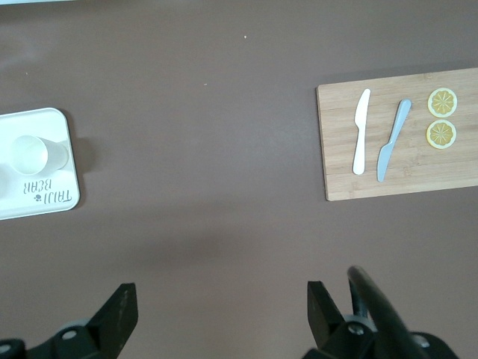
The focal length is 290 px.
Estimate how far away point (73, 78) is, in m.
0.61
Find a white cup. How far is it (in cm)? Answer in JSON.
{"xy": [33, 155], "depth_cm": 60.3}
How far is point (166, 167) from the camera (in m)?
0.61
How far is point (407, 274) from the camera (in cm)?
61.5
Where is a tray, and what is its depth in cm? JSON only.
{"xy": [48, 192], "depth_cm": 62.2}
